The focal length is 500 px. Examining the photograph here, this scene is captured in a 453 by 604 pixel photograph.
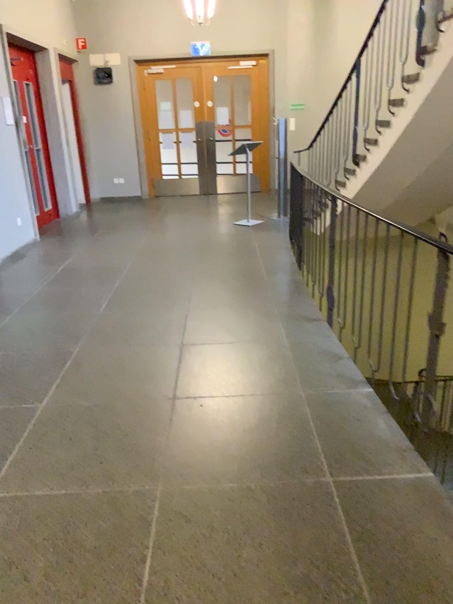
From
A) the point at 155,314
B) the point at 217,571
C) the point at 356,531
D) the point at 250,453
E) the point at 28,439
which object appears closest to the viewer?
the point at 217,571

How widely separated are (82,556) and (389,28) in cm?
439

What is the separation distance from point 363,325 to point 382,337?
253 mm

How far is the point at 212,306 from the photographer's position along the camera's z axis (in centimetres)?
396

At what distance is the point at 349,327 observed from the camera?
10.3 ft

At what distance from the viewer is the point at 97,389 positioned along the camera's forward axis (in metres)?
2.80

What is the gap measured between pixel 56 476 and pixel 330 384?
147 centimetres

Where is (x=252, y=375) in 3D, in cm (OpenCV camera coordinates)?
(16, 46, 290)

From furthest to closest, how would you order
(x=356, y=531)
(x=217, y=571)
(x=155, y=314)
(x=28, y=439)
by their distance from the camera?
(x=155, y=314) → (x=28, y=439) → (x=356, y=531) → (x=217, y=571)

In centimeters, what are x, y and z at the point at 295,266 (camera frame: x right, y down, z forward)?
(68, -28, 493)

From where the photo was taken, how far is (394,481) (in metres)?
2.01

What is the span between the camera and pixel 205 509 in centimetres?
189

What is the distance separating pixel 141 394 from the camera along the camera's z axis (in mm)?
2738

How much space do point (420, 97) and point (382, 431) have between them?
8.42 ft

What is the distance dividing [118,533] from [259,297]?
258cm

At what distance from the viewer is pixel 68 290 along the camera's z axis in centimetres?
445

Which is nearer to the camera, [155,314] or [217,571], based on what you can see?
[217,571]

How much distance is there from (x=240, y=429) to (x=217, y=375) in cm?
57

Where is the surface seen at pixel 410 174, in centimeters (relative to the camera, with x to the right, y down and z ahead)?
(171, -112, 463)

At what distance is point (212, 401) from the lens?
2.64 meters

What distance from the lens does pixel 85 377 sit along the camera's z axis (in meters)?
2.94

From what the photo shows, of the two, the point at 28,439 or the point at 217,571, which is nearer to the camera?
the point at 217,571

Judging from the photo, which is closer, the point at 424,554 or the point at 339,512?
the point at 424,554
